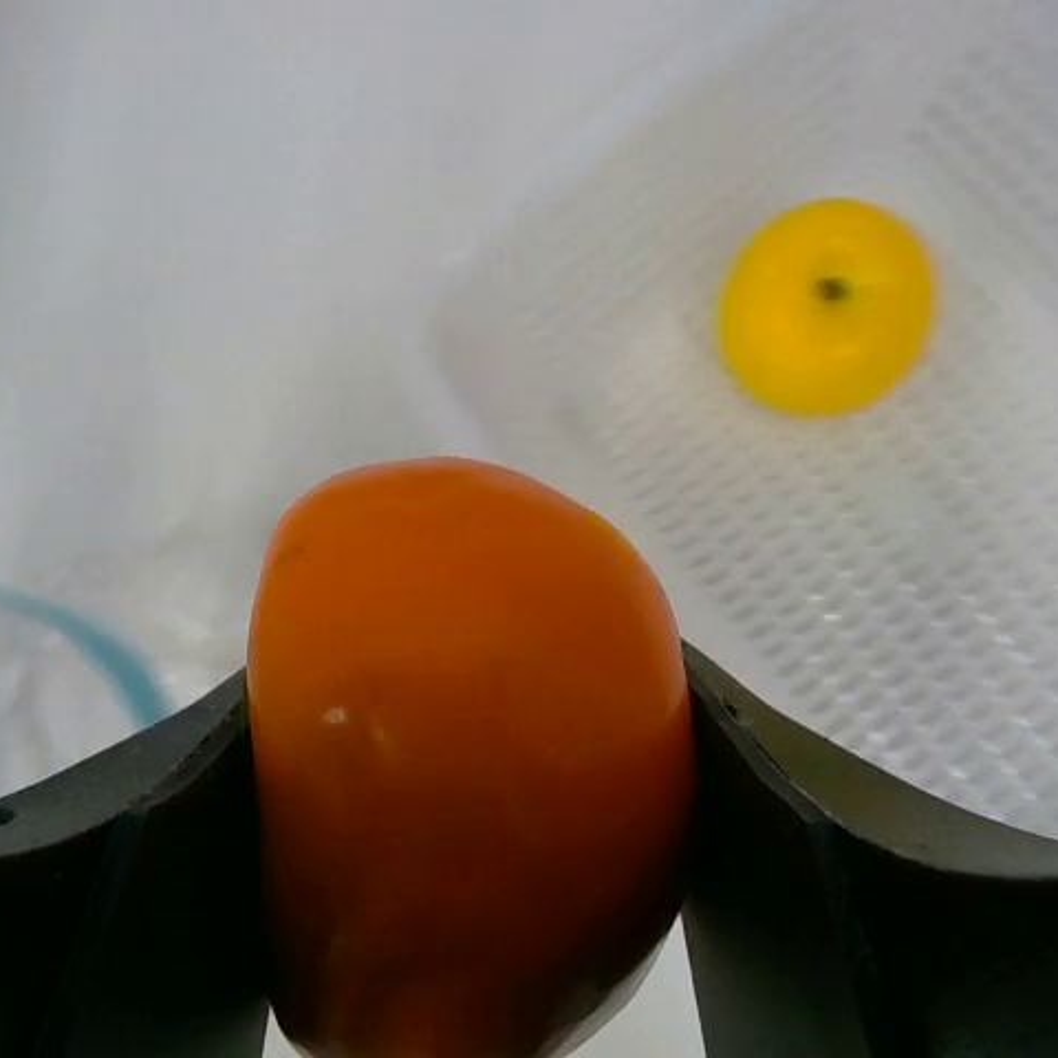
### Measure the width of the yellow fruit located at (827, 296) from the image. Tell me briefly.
The breadth of the yellow fruit located at (827, 296) is about 75 millimeters.

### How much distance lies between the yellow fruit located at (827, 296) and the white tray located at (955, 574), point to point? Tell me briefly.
The yellow fruit located at (827, 296) and the white tray located at (955, 574) are 130 millimeters apart.

